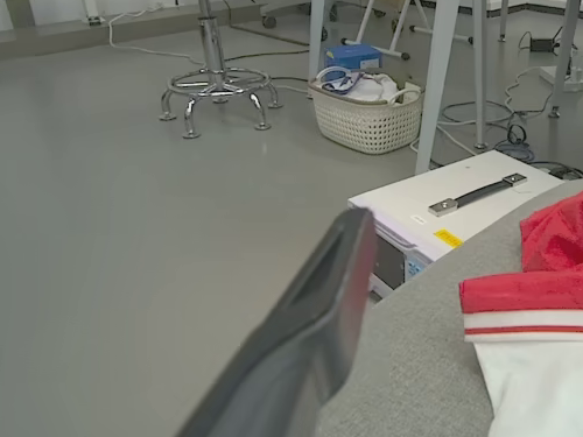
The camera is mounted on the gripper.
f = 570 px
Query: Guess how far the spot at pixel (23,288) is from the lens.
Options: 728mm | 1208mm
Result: 1208mm
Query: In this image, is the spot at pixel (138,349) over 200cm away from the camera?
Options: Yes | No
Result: No
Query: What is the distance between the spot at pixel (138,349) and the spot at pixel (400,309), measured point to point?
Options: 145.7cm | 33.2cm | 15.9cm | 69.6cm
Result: 69.6cm
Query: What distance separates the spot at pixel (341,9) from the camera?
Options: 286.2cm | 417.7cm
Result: 286.2cm
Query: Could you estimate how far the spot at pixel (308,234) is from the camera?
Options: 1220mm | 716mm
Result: 1220mm
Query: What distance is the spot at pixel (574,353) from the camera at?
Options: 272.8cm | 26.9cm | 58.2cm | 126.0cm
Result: 26.9cm
